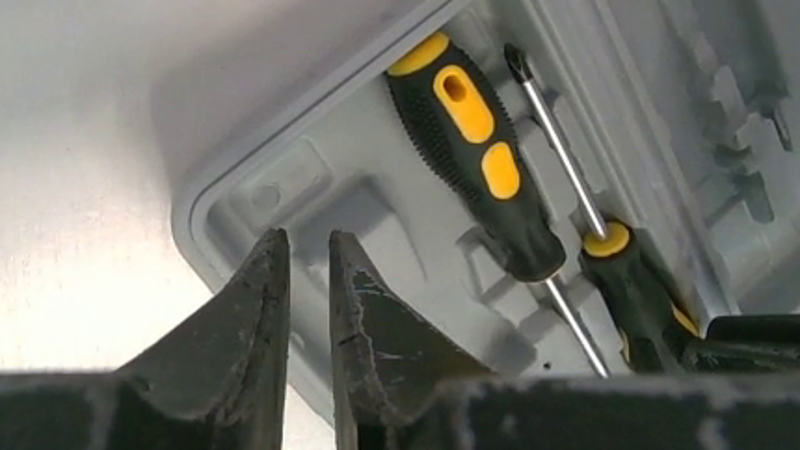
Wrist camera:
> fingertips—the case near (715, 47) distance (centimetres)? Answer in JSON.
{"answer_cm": 16.6}
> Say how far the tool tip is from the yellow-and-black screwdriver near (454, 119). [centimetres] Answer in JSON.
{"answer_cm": 6.0}
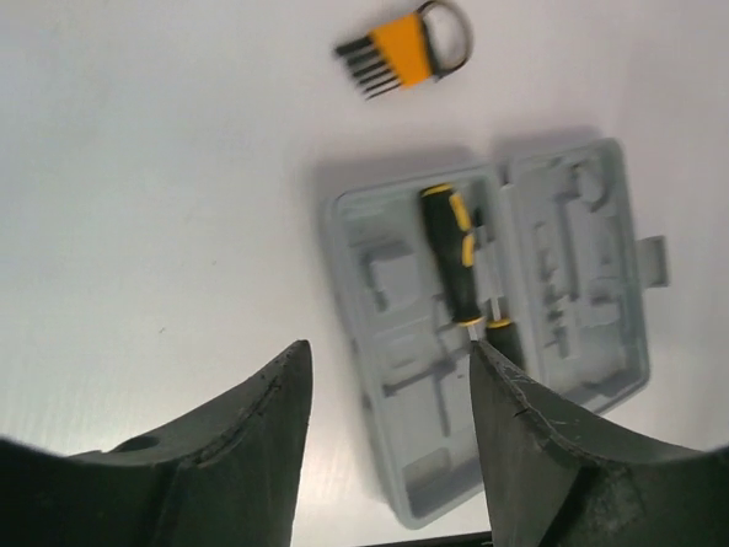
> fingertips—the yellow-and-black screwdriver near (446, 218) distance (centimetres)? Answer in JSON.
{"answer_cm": 14.4}
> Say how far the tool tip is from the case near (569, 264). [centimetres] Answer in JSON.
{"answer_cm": 24.4}
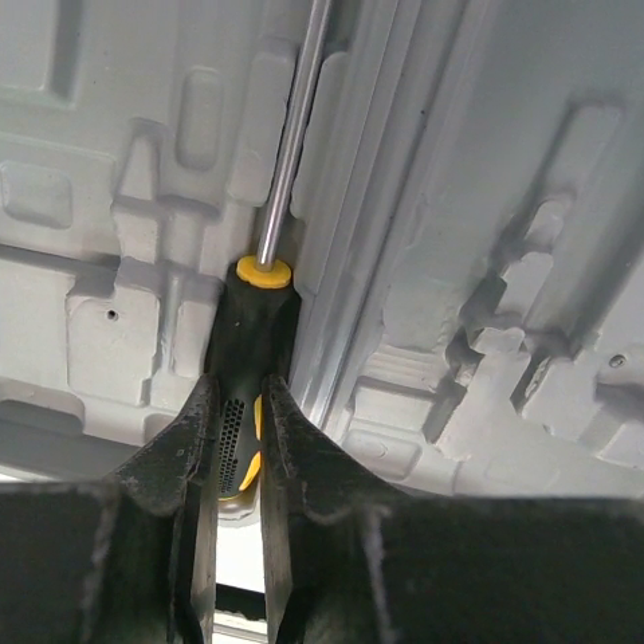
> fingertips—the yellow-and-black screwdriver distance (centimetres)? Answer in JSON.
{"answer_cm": 1.6}
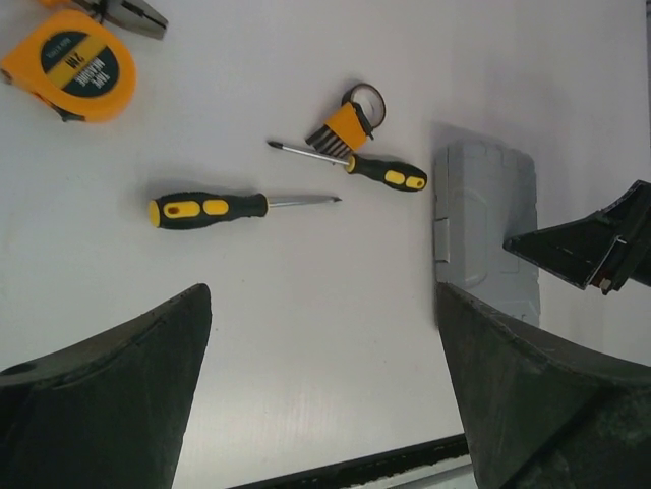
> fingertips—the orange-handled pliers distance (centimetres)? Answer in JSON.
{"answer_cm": 23.7}
